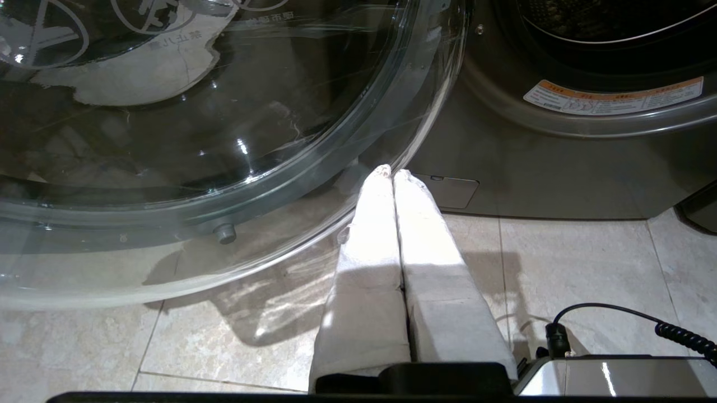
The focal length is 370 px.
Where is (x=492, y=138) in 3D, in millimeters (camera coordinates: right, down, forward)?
(216, -109, 577)

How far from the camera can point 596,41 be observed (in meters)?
0.548

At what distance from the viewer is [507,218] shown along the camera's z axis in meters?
0.808

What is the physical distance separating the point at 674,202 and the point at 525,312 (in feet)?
1.256

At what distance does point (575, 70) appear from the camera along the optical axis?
0.494m

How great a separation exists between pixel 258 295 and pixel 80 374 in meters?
0.336

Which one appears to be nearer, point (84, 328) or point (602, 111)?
point (602, 111)

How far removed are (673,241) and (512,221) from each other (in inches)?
13.71

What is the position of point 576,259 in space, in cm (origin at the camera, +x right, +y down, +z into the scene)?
(46.4, 11.1, 76.2)

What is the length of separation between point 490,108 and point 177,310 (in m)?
0.669

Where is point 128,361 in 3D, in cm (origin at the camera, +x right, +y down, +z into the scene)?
(-41.7, 28.4, 66.0)

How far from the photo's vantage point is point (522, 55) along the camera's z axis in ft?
1.566

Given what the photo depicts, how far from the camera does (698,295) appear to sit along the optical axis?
2.371 feet

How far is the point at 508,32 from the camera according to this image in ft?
1.478

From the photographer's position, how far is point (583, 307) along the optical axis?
0.711 m

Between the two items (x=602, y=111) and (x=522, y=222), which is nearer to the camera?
(x=602, y=111)

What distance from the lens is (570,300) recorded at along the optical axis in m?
0.717

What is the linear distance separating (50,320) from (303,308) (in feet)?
1.605

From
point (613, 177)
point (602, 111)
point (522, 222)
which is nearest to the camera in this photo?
point (602, 111)

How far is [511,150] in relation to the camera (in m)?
0.600

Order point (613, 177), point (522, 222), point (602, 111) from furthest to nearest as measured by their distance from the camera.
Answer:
point (522, 222) > point (613, 177) > point (602, 111)

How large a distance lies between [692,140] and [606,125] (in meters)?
0.144

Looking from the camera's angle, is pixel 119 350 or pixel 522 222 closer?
pixel 119 350
